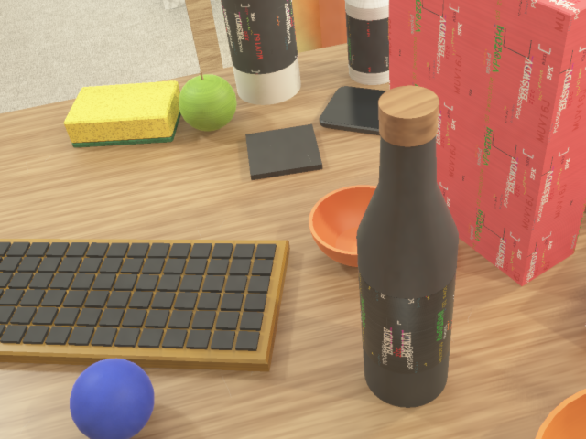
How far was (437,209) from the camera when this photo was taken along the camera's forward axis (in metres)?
0.38

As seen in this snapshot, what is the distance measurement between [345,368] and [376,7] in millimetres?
406

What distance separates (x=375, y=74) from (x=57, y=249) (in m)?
0.40

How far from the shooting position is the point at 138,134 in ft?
2.43

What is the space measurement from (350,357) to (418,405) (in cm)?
6.4

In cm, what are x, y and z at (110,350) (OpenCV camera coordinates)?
(-14.0, 10.1, 52.2)

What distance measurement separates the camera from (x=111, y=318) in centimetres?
54.2

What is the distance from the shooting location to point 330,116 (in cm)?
73.7

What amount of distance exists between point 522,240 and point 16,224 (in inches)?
18.50

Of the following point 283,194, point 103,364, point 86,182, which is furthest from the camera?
point 86,182

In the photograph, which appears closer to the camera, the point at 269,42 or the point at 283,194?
the point at 283,194

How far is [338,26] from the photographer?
7.232 ft

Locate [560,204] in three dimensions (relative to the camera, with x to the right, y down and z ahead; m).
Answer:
(0.198, -0.011, 0.506)

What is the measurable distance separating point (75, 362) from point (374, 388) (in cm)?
23.1

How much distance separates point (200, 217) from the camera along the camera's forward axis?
649 millimetres

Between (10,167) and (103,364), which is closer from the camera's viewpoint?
(103,364)

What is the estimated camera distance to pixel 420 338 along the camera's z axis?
16.70 inches

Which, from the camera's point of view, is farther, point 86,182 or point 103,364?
point 86,182

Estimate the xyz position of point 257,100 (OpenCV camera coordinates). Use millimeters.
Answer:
(-40, -137, 781)

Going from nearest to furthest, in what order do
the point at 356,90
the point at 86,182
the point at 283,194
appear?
the point at 283,194 → the point at 86,182 → the point at 356,90

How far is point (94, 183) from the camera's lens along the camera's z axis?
2.316ft

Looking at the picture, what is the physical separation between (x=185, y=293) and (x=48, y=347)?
11.2 centimetres

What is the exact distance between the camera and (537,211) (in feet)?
1.61
